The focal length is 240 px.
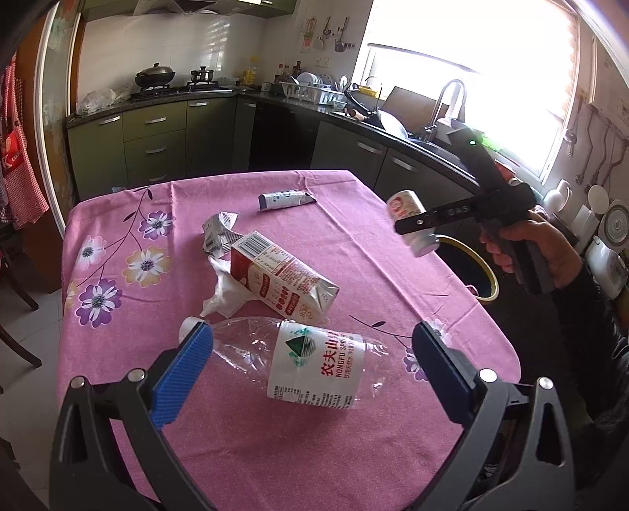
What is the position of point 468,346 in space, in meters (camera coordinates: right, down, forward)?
(0.221, 0.124, 0.271)

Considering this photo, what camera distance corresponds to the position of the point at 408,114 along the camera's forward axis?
1179 mm

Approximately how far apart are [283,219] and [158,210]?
0.217 meters

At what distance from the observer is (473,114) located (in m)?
0.998

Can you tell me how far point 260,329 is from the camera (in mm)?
187

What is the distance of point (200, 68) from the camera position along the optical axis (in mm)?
1313

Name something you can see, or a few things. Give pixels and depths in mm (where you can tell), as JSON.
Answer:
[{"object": "clear water bottle", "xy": [307, 362]}, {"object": "counter", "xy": [387, 143], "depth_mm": 889}]

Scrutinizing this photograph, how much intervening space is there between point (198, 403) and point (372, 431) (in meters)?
0.161

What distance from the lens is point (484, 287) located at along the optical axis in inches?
20.40

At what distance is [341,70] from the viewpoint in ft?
4.571

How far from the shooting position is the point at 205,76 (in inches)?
53.61

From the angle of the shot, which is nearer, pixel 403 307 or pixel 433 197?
pixel 403 307

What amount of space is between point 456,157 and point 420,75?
672 mm

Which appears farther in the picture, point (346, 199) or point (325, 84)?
point (325, 84)

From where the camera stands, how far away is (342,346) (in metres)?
0.180

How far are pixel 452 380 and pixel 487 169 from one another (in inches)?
8.99

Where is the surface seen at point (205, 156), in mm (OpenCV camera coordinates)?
(-824, -792, 1631)

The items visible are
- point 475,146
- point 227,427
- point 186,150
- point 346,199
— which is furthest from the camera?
point 186,150
